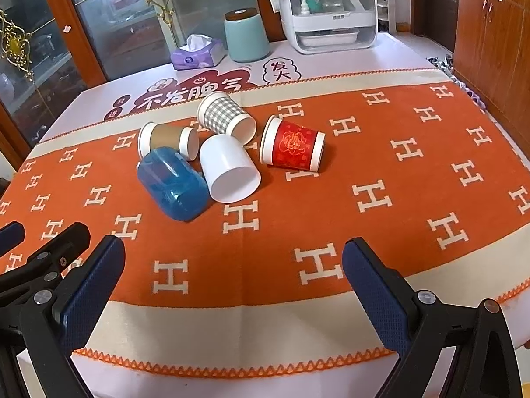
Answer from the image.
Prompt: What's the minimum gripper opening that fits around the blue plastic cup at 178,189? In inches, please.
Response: Approx. 2.7 inches

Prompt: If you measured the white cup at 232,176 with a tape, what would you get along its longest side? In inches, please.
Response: Approx. 3.8 inches

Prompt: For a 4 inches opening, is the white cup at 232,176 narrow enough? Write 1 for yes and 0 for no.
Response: 1

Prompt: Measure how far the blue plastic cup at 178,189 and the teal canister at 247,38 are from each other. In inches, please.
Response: Approx. 19.2 inches

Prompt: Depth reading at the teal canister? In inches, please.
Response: Approx. 25.4 inches

